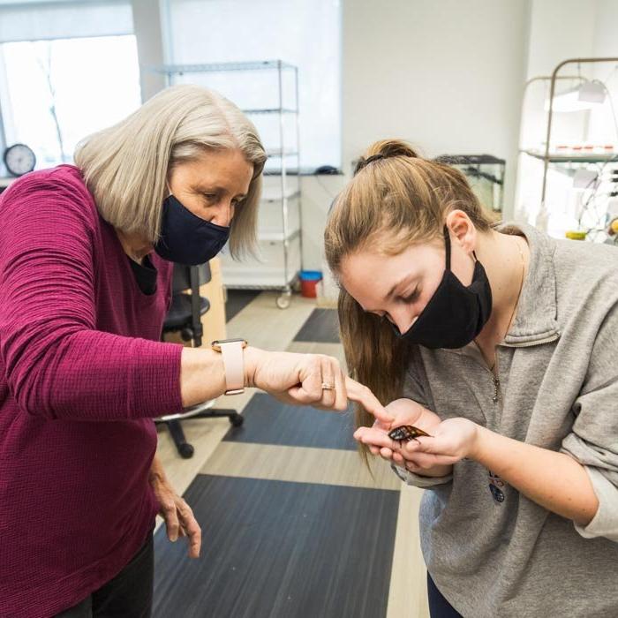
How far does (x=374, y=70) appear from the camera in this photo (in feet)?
15.4

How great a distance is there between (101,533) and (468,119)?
14.4 ft

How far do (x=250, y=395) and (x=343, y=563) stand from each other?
1.41 metres

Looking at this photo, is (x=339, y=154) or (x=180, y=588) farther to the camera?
(x=339, y=154)

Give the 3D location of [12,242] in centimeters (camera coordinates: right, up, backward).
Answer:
(-38, 9, -76)

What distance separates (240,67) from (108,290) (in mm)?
4075

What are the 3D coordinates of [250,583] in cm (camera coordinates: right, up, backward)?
(-19, -87, -187)

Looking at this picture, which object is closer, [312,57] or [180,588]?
[180,588]

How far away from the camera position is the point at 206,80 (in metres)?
5.03

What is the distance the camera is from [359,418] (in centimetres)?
106

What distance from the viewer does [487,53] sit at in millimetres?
4457

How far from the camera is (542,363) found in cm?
81

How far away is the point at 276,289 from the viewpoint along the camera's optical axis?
203 inches

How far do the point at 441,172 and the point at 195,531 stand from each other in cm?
93

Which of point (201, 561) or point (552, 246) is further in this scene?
point (201, 561)

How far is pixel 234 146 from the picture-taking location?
1.00 meters

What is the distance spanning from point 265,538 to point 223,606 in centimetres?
31

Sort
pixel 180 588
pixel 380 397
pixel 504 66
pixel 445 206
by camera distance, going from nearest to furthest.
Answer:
pixel 445 206
pixel 380 397
pixel 180 588
pixel 504 66

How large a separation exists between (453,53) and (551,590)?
14.5 ft

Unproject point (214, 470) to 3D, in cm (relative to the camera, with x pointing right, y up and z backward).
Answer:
(-40, -68, -249)

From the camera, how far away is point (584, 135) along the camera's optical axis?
4.18 metres

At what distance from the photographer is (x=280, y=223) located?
504 centimetres

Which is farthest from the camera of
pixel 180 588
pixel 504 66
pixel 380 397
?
pixel 504 66
